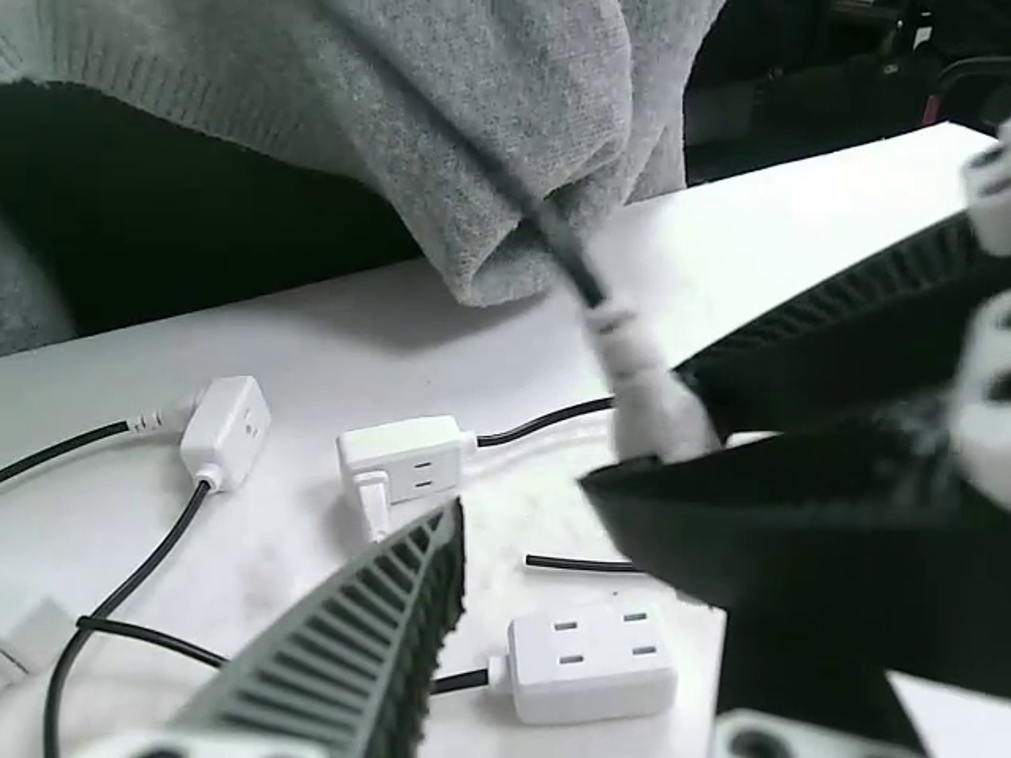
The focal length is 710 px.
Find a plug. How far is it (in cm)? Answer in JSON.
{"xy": [229, 425], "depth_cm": 26.2}
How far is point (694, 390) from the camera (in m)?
0.111
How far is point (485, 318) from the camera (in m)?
0.335
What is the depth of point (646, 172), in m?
0.421
